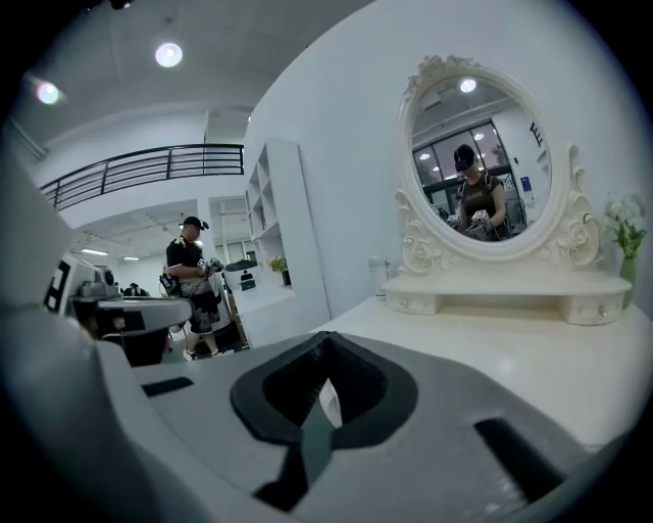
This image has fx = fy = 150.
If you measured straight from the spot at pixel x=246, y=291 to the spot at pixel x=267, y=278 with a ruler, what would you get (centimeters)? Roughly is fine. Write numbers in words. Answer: Twenty-seven centimetres
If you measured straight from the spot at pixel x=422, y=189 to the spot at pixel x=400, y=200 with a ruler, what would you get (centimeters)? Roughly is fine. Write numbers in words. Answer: Nine centimetres
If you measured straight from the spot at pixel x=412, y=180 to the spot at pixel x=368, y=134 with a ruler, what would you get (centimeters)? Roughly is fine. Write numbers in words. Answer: Thirty-four centimetres
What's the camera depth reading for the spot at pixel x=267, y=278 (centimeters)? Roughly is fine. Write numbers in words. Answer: One hundred fifty-seven centimetres
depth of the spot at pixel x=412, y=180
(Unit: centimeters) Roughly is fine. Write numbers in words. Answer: Forty-eight centimetres
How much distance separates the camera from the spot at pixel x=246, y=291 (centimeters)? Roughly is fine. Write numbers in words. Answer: One hundred thirty-nine centimetres
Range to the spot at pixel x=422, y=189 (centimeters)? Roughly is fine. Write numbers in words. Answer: Forty-seven centimetres
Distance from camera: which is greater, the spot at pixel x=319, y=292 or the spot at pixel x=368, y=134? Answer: The spot at pixel x=319, y=292
